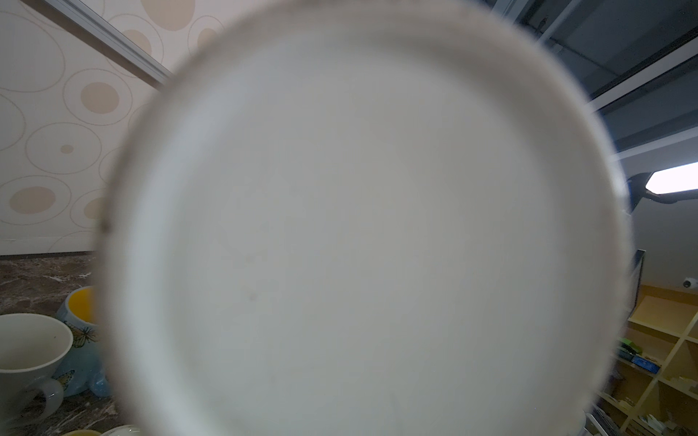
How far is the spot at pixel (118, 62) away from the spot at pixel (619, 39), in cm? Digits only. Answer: 341.5
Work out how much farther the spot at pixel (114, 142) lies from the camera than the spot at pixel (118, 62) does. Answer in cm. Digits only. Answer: 7.2
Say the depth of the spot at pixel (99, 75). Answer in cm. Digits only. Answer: 44.5
